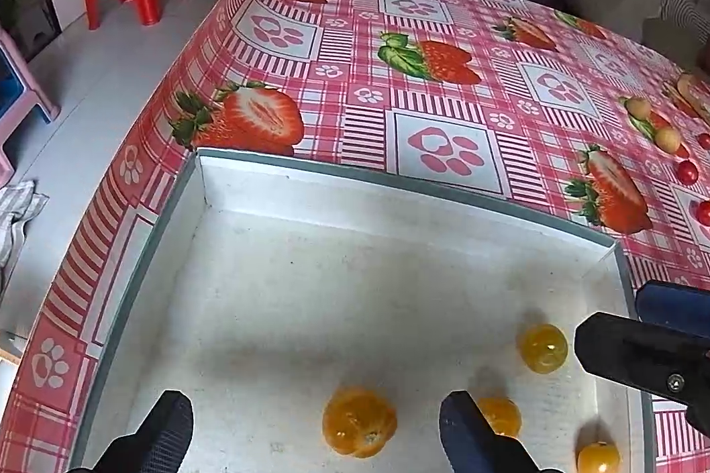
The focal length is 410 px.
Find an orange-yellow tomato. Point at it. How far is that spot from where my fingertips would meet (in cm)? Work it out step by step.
Where the fingertips would meet: pixel (314, 395), depth ≈ 13.1 cm
Orange-yellow tomato: pixel (358, 417), depth ≈ 13.0 cm
Ahead = object depth - fingertip depth = 13.0 - 13.1 = -0.1 cm
Right of the fingertips ≈ 1.4 cm
Down from the fingertips ≈ 0.7 cm
Distance = √(ahead² + right² + down²) = √((-0.1)² + 1.4² + 0.7²) = 1.6 cm
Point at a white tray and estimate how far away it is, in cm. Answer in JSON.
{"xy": [283, 281], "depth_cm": 17.7}
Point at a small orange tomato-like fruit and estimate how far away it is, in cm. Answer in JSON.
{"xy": [600, 460], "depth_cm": 13.0}
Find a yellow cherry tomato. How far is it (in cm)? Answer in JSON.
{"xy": [544, 348], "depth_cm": 15.6}
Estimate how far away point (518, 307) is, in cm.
17.9
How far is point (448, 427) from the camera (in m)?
0.104
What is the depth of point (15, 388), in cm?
10.5
